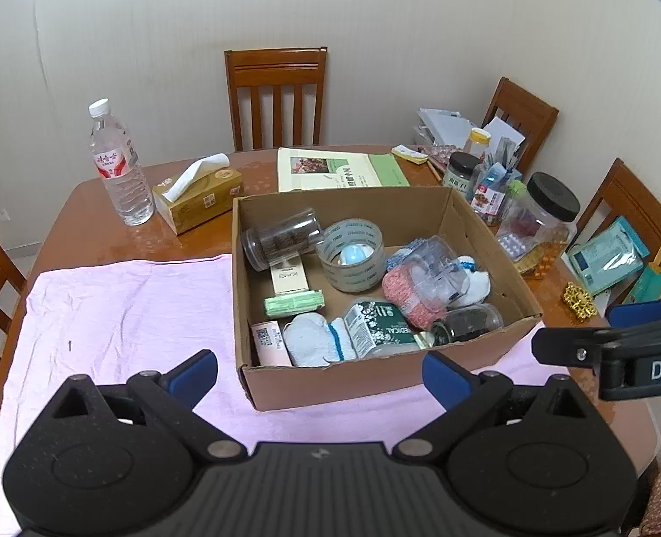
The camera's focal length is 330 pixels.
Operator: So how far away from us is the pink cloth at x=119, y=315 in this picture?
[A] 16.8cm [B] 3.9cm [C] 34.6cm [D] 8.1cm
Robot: [C] 34.6cm
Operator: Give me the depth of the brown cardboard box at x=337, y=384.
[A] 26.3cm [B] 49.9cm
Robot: [A] 26.3cm
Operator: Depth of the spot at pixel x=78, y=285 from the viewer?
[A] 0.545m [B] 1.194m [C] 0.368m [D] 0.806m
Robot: [C] 0.368m
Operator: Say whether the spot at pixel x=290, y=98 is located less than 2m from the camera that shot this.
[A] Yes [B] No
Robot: [A] Yes
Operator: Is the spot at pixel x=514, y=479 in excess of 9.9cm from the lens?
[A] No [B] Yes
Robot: [A] No
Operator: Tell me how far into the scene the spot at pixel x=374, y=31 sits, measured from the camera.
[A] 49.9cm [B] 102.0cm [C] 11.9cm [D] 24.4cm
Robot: [B] 102.0cm
